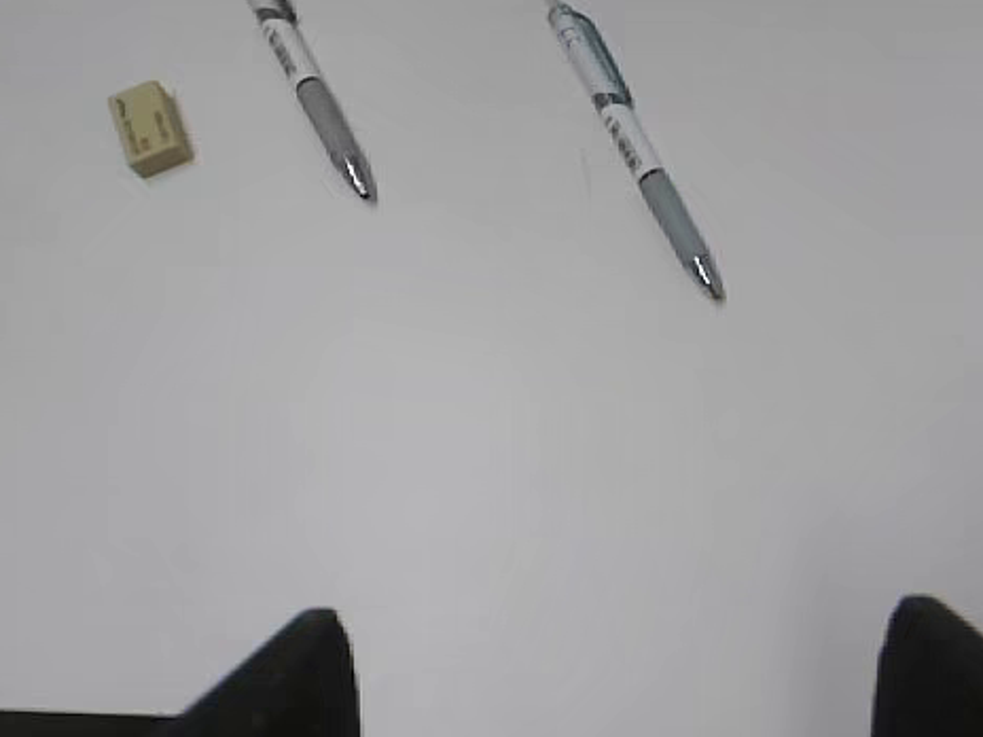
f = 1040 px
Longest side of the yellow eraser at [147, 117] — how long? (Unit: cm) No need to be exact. About 3cm, I think.
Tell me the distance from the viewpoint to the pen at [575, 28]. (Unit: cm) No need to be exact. Maybe 41cm.
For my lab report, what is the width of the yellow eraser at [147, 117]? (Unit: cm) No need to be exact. Close to 2cm.
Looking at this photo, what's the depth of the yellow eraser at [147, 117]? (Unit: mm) Around 406mm.
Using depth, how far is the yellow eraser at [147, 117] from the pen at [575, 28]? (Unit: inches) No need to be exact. That's roughly 7in.
